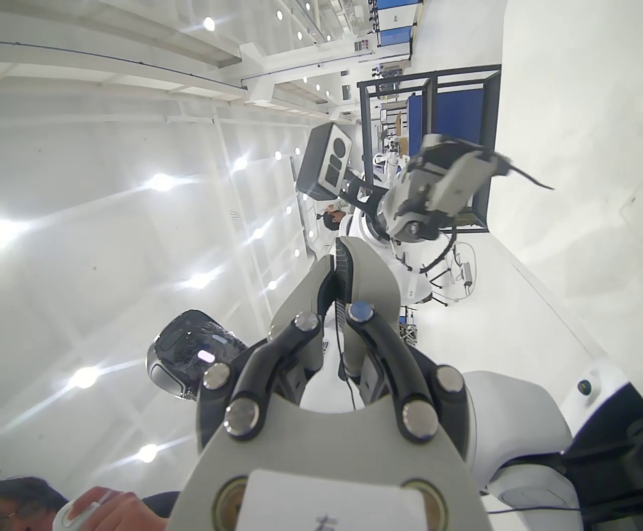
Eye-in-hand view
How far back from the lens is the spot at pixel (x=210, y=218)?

approx. 13.9 feet

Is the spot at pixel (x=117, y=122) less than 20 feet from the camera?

yep

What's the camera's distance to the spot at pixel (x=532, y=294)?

approx. 5.1 feet

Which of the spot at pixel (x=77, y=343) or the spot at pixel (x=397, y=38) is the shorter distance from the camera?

the spot at pixel (x=77, y=343)

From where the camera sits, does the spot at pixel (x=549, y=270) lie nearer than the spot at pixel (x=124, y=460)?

yep

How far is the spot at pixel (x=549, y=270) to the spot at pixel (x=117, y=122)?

approx. 14.4 feet

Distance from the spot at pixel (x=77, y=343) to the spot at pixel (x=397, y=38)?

approx. 22.6 feet

